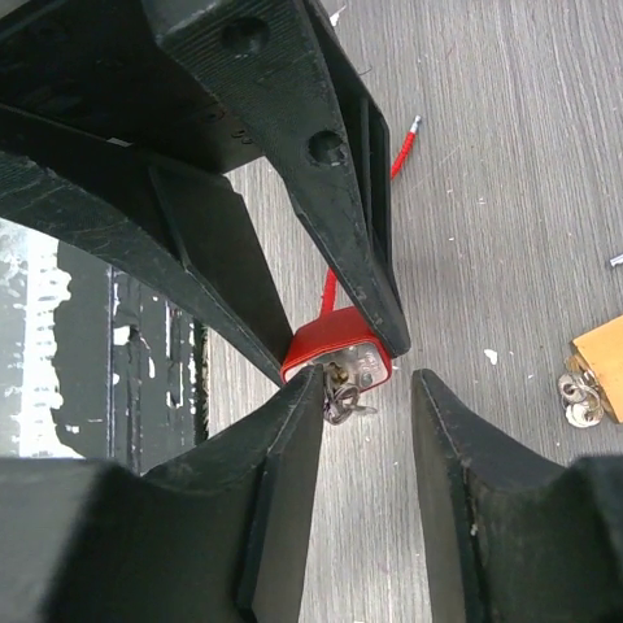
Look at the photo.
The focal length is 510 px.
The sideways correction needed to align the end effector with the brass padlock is 150 millimeters to the right.
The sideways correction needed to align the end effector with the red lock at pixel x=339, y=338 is 9 millimeters to the left.
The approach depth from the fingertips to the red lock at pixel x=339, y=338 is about 15 millimeters.
